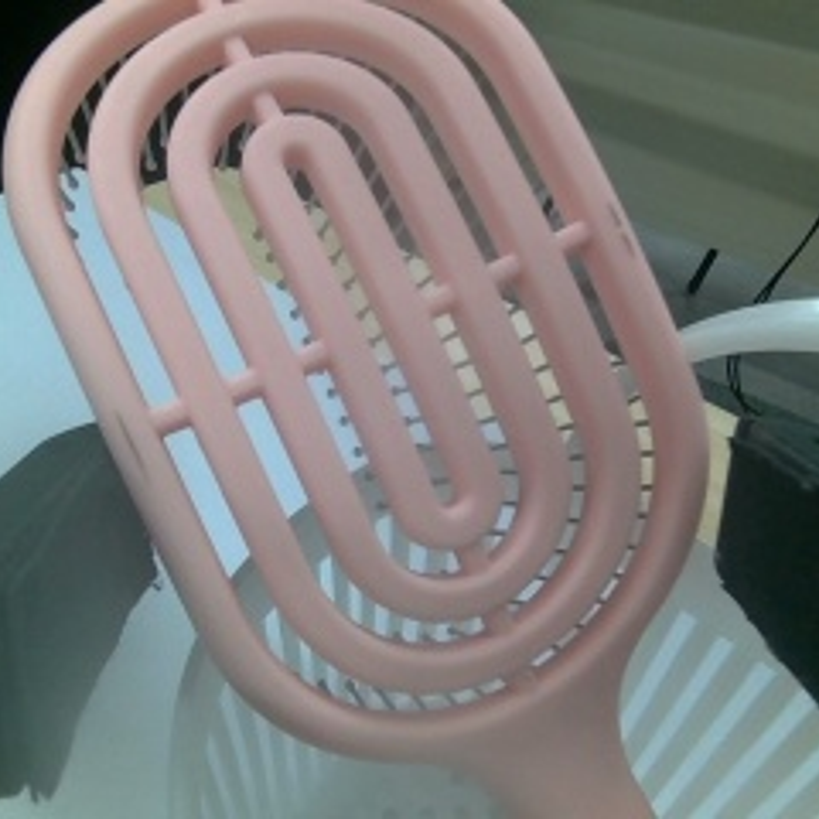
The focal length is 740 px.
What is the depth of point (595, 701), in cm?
8.6
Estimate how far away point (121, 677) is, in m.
0.192
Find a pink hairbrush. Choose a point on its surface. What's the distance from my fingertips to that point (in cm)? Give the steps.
Where the fingertips would meet: pixel (426, 452), depth ≈ 11.2 cm
Pink hairbrush: pixel (510, 615), depth ≈ 8.5 cm
Forward = object depth - fingertip depth = 8.5 - 11.2 = -2.7 cm
Right of the fingertips ≈ 0.7 cm
Down from the fingertips ≈ 1.7 cm
Total distance = √(forward² + right² + down²) = √((-2.7)² + 0.7² + 1.7²) = 3.3 cm
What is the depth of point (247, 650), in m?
0.078
